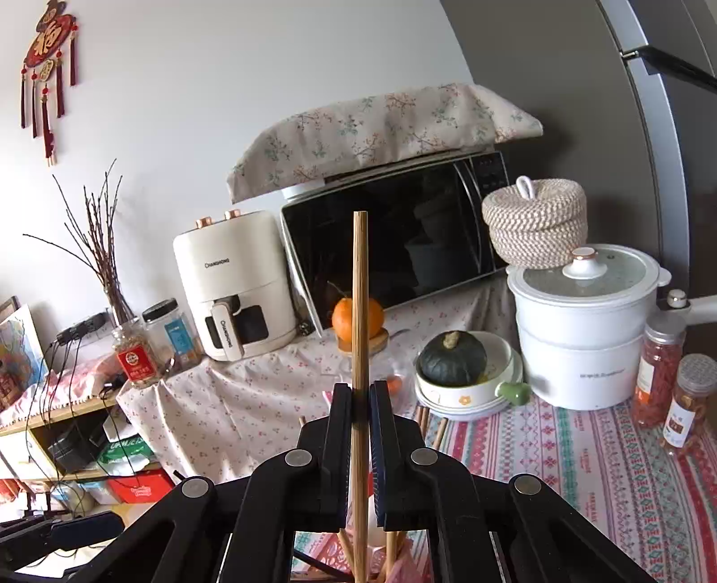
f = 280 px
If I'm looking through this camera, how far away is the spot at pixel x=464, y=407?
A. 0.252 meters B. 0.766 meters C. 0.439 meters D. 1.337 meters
C
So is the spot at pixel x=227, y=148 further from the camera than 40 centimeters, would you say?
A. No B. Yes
B
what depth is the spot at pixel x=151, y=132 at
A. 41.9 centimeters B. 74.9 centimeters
B
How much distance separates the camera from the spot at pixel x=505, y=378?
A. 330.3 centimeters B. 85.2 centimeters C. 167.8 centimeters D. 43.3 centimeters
D
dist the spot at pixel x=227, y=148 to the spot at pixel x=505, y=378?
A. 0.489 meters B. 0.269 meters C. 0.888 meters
C
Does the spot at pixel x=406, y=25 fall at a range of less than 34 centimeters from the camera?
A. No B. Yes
A
